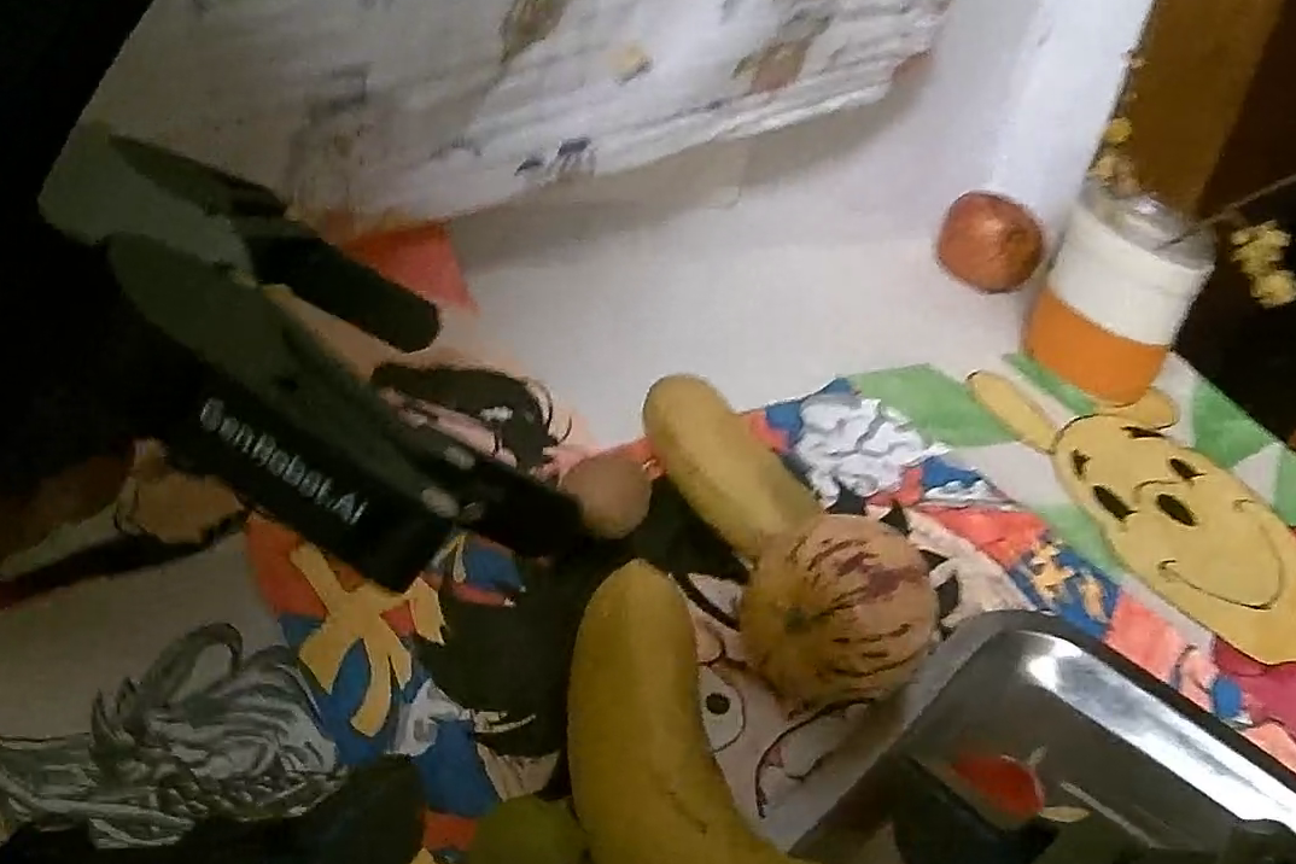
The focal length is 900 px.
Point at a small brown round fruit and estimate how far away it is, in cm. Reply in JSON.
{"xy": [608, 495], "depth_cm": 27.7}
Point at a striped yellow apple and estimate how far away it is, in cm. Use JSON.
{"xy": [838, 616], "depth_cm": 22.8}
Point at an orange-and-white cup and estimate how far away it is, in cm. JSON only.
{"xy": [1121, 302], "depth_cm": 40.9}
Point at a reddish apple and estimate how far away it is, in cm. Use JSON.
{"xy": [991, 235], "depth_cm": 49.7}
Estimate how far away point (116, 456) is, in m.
0.17
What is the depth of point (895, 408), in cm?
38.9
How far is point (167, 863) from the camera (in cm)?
7.6
